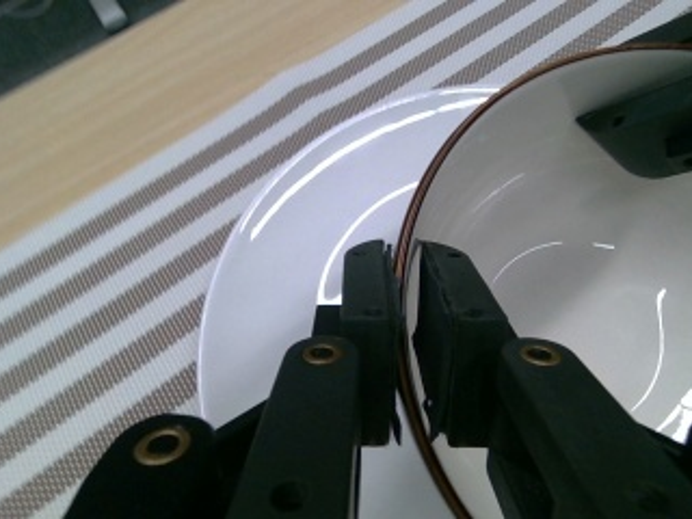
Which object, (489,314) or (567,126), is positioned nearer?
(489,314)

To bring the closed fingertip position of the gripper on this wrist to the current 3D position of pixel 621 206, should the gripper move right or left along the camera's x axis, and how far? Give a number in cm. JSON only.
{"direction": "right", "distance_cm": 6.1}

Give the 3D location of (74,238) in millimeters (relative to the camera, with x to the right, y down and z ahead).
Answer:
(-121, -9, 212)

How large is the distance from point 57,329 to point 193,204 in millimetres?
74

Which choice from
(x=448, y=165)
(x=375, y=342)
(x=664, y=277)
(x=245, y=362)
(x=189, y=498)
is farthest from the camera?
(x=245, y=362)

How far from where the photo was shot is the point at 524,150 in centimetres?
10.7

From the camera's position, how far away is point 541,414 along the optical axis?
52 mm

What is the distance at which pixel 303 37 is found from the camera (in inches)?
10.08

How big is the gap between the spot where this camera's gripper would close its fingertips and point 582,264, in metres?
0.060

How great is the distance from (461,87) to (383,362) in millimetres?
156

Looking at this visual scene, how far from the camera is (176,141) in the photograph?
0.232 meters

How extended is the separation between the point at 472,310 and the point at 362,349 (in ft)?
0.059

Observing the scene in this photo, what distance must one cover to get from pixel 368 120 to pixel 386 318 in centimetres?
13.9

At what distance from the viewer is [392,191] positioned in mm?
187

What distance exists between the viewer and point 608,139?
0.094m

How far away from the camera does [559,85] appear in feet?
0.303

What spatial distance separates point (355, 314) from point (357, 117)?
0.139 meters

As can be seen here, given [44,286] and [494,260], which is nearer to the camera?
[494,260]

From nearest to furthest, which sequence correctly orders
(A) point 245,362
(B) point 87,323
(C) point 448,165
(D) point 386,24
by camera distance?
(C) point 448,165, (A) point 245,362, (B) point 87,323, (D) point 386,24

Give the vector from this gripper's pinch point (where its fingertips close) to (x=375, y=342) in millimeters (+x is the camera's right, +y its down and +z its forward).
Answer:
(-10, 6, -40)

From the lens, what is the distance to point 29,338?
19.1 cm

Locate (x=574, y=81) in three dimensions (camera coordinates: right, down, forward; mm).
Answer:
(46, -36, 92)

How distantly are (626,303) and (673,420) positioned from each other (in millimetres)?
33

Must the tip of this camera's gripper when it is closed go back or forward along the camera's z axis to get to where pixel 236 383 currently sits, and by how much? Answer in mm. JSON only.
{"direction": "forward", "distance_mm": 43}

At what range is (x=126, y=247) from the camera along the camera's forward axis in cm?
20.5

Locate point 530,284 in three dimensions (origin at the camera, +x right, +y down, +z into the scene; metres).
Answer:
(0.055, 0.007, 0.137)

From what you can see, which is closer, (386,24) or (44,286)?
(44,286)
